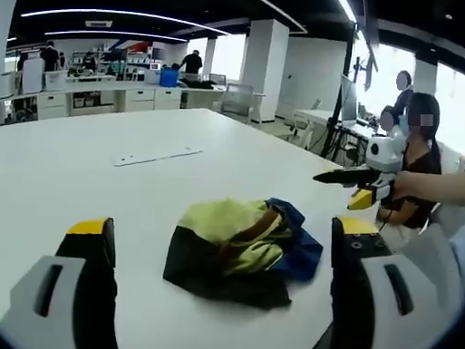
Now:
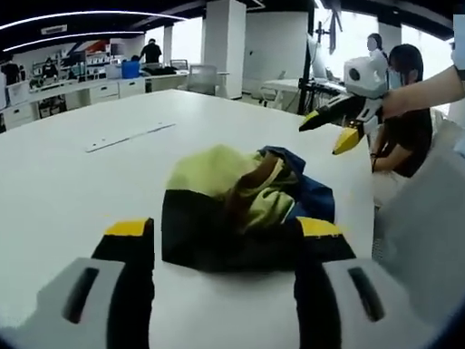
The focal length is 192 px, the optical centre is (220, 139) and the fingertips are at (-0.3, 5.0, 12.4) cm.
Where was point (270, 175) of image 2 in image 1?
[265, 231]
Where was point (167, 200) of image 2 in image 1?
[176, 234]
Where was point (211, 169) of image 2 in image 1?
[215, 219]
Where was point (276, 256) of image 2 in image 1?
[252, 296]
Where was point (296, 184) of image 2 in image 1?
[290, 238]
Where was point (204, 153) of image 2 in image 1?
[213, 203]
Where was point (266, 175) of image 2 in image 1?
[260, 231]
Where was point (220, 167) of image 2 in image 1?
[223, 217]
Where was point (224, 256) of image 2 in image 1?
[211, 287]
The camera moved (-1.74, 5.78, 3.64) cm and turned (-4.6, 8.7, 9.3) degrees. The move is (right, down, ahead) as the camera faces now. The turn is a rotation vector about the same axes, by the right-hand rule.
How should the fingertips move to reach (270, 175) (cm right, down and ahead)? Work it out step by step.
Match in image 1: (265, 231)
Lens distortion: too large to triangulate
Depth ≈ 23.4 cm
Right of the camera ≈ 6.3 cm
Down from the camera ≈ 4.6 cm
From the fingertips = (right, down, depth) - fingertips = (6.3, 4.6, 23.4) - (-0.3, 5.0, 12.4) = (6.6, -0.4, 11.0) cm
Between the fingers? no
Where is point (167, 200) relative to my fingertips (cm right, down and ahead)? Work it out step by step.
Match in image 1: (176, 234)
Lens distortion: too large to triangulate
Depth ≈ 21.6 cm
Right of the camera ≈ -6.5 cm
Down from the camera ≈ 7.4 cm
From the fingertips = (right, down, depth) - fingertips = (-6.5, 7.4, 21.6) - (-0.3, 5.0, 12.4) = (-6.2, 2.4, 9.2) cm
Between the fingers? no
